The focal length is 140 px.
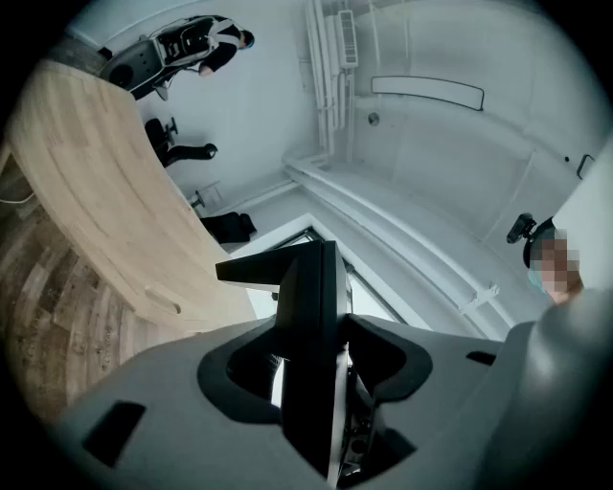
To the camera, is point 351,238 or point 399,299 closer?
point 399,299

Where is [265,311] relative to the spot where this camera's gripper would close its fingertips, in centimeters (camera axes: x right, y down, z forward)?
(-54.7, 74.3, 150.3)

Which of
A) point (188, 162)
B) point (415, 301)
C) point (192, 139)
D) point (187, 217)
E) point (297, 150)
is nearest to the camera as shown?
point (187, 217)

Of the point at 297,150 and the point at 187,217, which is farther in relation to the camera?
the point at 297,150

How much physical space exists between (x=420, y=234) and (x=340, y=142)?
229.9 centimetres

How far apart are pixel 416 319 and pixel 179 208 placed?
197.4 centimetres

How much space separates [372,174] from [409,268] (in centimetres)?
189.5

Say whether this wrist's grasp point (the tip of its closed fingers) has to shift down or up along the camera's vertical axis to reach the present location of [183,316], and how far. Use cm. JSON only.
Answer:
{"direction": "down", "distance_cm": 15.7}

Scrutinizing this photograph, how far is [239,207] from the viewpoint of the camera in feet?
6.92

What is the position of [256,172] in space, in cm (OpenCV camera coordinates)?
(-97.7, -131.0, 235.2)

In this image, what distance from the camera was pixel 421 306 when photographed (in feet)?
3.59

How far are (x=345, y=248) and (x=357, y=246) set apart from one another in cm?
15.1

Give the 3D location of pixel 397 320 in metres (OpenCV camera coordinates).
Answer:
(0.951, 0.816, 1.339)

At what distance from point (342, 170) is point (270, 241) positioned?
1876 millimetres

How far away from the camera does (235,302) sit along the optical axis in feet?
2.46

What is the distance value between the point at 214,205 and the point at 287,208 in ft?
4.29

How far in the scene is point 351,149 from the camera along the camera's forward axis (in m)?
2.40

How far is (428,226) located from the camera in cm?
150.1

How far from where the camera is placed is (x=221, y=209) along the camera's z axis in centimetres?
213.6

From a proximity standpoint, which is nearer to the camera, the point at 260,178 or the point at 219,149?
the point at 219,149

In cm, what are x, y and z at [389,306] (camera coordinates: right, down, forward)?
(87.8, 68.6, 143.3)

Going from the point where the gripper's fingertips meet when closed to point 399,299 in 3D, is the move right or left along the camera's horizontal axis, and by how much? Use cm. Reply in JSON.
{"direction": "right", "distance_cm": 84.0}

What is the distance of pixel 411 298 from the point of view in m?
1.16

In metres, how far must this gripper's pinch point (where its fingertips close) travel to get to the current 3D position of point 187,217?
0.90

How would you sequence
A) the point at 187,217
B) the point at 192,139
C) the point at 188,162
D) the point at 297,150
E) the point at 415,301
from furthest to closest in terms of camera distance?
the point at 297,150 > the point at 188,162 > the point at 192,139 > the point at 415,301 > the point at 187,217

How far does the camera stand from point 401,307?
1244 mm

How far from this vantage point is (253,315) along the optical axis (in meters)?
0.92
